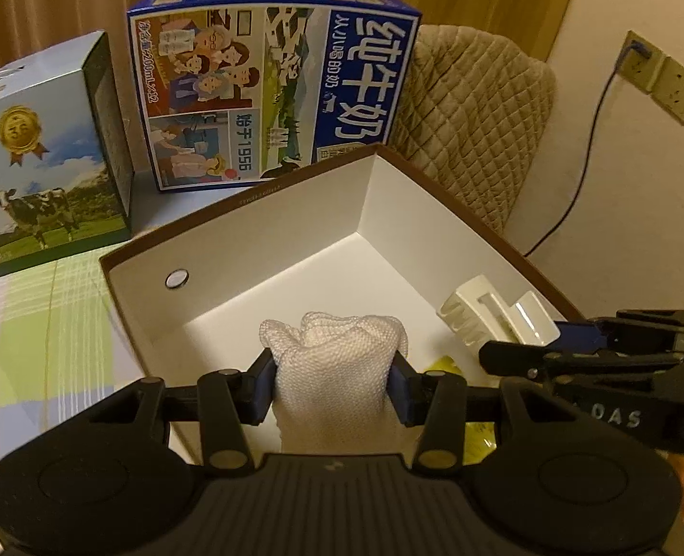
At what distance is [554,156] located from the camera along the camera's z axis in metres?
0.598

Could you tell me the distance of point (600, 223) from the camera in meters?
0.551

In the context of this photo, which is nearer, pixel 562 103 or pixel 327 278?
pixel 327 278

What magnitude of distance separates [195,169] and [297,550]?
1.288 feet

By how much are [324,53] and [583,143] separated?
0.533 metres

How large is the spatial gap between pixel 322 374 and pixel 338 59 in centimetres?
29.9

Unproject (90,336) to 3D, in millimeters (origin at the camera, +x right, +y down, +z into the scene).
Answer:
(-227, 55, 263)

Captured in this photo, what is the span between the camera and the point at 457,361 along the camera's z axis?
1.004ft

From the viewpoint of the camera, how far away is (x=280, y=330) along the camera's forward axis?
13.9cm

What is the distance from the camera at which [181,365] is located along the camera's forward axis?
0.266 meters

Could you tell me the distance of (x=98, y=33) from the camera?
0.227m

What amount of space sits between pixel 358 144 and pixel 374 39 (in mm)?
128

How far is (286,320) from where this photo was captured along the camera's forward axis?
12.14 inches

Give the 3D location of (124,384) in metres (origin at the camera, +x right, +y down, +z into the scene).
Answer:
(-0.179, 0.089, 0.248)

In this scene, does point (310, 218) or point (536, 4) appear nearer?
point (310, 218)

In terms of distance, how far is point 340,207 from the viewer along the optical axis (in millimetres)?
326

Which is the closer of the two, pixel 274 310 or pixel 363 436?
pixel 363 436

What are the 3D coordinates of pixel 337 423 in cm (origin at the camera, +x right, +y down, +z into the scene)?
(-0.2, 5.6, 13.0)

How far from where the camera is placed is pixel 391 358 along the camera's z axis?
0.131m

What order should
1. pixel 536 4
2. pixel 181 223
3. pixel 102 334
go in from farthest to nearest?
pixel 536 4, pixel 102 334, pixel 181 223

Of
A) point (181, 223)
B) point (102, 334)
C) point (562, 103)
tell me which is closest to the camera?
point (181, 223)

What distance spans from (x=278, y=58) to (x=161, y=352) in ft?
0.924

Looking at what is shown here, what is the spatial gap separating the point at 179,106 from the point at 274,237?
0.169 metres
